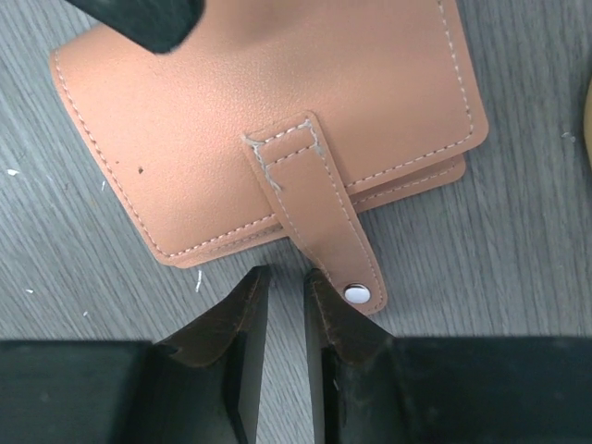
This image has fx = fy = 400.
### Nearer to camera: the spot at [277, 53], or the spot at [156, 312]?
The spot at [277, 53].

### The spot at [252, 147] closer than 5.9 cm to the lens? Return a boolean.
False

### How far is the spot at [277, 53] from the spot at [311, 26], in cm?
1.0 cm.

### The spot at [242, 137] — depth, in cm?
10.9 cm.

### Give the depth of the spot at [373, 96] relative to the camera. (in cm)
10.4 cm.

